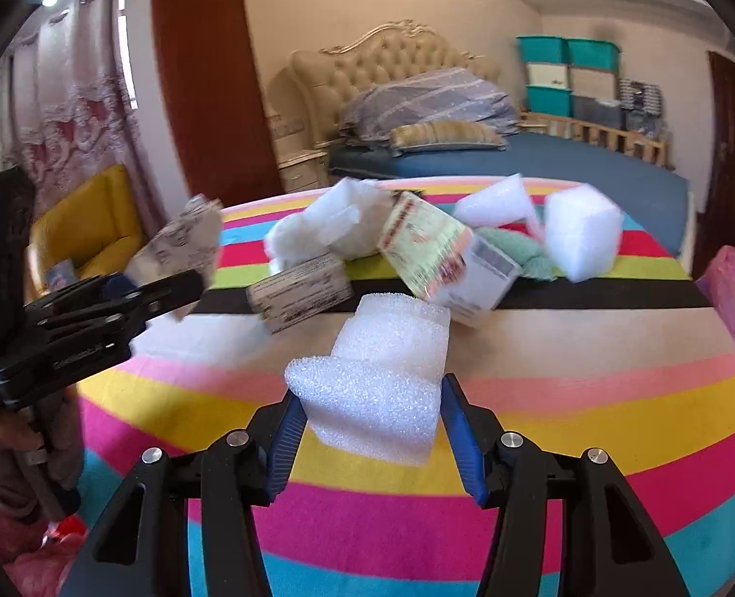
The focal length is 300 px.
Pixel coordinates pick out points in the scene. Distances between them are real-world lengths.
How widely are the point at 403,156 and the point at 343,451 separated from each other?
1409 mm

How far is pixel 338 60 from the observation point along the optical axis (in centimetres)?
160.8

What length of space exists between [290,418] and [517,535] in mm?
78

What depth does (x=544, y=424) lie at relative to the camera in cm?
12.9

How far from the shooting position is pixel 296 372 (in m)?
0.108

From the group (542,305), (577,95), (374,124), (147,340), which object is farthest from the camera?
(577,95)

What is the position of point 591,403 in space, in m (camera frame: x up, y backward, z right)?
(-0.059, -0.129, 0.128)

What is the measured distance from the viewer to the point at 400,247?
0.191 meters

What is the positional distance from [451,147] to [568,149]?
2.459 feet

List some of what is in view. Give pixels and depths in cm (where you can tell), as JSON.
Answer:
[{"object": "red-and-green carton", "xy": [441, 258], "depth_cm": 15.5}, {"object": "green cloth", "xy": [519, 254], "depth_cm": 21.0}, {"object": "small printed box", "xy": [302, 289], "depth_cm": 21.5}, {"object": "yellow chair", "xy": [89, 228]}]

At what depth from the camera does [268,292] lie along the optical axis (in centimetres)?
20.9

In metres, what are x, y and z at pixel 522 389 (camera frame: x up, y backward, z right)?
(-0.051, -0.150, 0.088)

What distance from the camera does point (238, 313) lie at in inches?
10.04

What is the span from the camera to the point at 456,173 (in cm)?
103.5

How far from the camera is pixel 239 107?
0.645 meters

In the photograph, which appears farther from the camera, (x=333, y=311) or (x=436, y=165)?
(x=436, y=165)

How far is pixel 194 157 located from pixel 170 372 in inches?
27.20

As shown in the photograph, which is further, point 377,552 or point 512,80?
point 512,80
